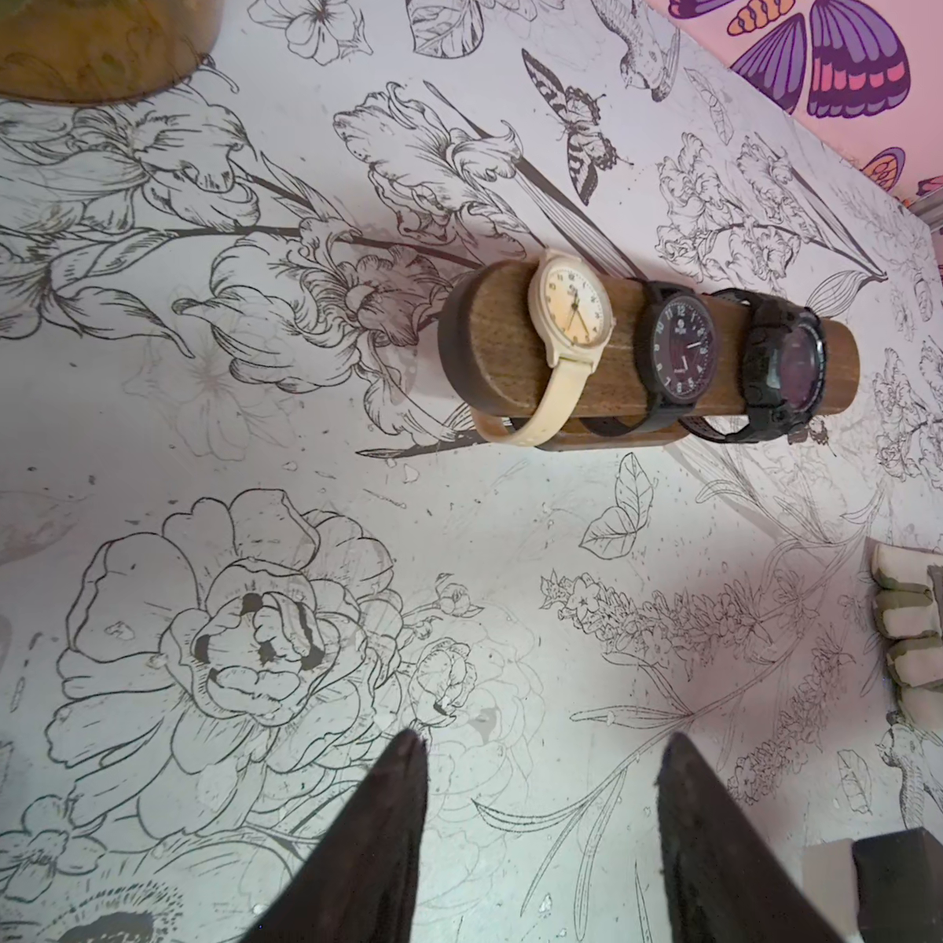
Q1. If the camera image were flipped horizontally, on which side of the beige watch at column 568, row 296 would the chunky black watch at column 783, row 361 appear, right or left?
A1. Left

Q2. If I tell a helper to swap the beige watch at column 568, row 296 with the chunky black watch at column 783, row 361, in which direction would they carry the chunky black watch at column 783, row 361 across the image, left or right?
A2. Left

